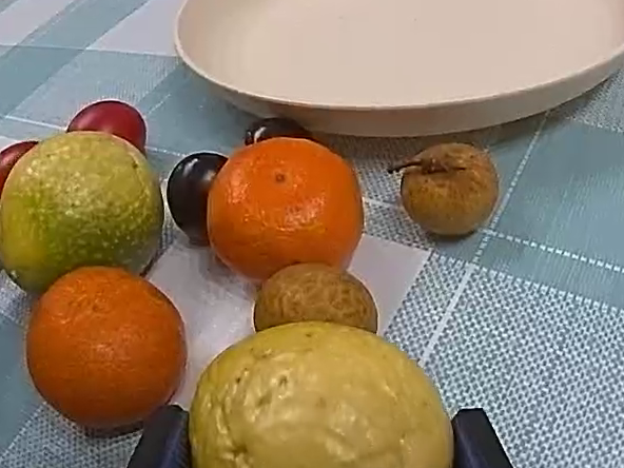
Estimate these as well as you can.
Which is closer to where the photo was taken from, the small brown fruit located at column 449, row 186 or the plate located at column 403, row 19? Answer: That would be the small brown fruit.
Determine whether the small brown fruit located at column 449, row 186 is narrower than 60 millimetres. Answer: yes
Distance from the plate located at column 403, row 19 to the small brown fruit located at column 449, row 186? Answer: Looks like 13.6 centimetres.
